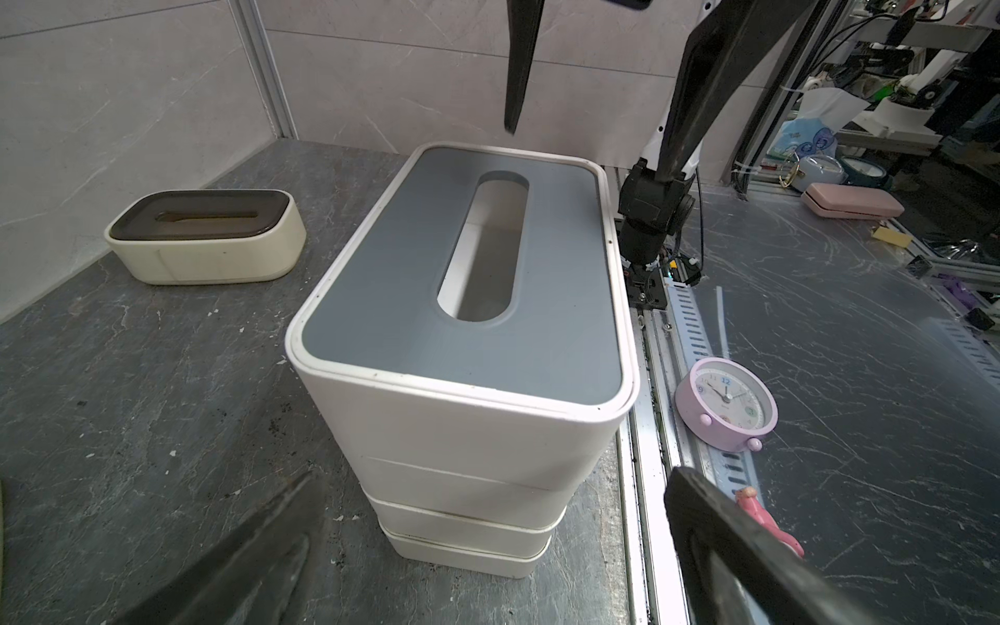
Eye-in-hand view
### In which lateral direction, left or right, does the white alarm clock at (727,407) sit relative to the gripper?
My answer: right.

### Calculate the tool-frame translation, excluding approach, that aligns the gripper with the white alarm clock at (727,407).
It's 0.232 m to the right and 0.165 m down.

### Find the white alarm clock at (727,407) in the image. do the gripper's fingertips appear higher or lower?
In the image, the gripper's fingertips appear lower than the white alarm clock at (727,407).

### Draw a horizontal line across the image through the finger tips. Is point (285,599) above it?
Nope.

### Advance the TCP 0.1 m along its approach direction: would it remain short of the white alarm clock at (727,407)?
Yep

